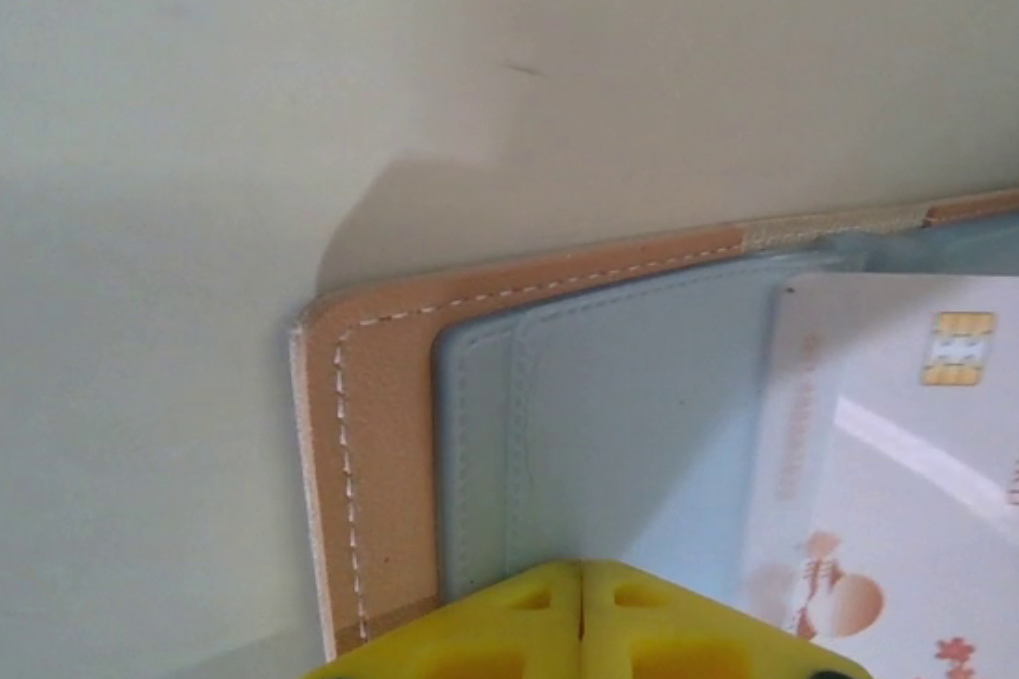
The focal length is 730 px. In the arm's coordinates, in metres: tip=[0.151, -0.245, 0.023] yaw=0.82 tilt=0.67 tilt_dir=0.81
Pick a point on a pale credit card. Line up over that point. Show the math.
Pale credit card: at (923, 459)
Where the gripper would land: (546, 563)
Gap right in the image ≈ 0.056 m
Gap up in the image ≈ 0.004 m
Image right, in the arm's axes = (cos(yaw), sin(yaw)) = (cos(0.82), sin(0.82)) = (0.682, 0.731)
Image up, in the arm's axes = (-sin(yaw), cos(yaw)) = (-0.731, 0.682)
Move = gap right × image right + gap up × image up = 0.056 × (0.682, 0.731) + 0.004 × (-0.731, 0.682) = (0.035, 0.044) m
Goal = tip + move = (0.151, -0.245) + (0.035, 0.044) = (0.186, -0.201) m
Distance to move = √(0.035² + 0.044²) = 0.056 m
Lined up already (within 0.02 m)? 0.056 ≥ 0.02, so no
